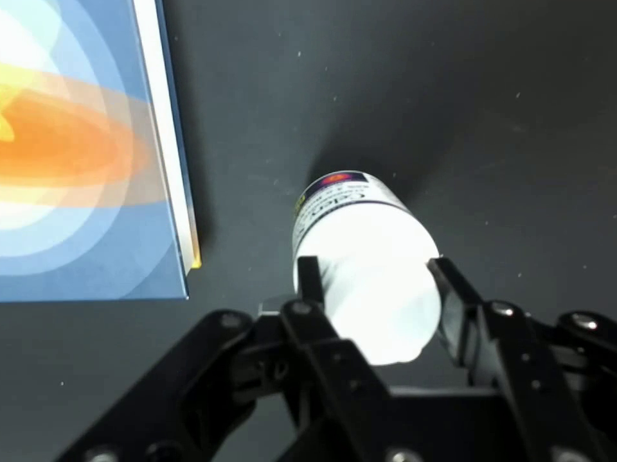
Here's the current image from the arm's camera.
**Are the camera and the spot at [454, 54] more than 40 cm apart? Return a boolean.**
False

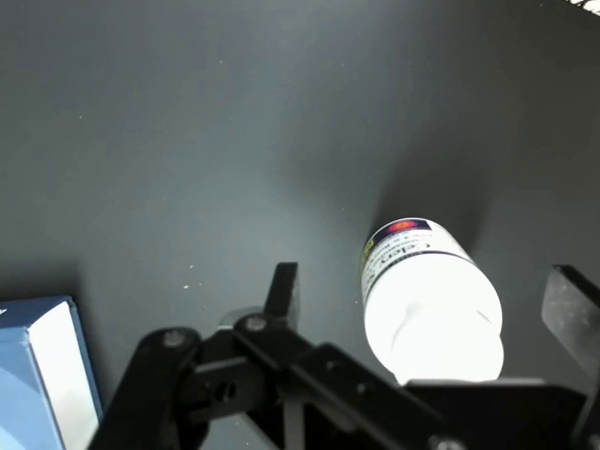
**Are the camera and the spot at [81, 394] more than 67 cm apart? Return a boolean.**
False

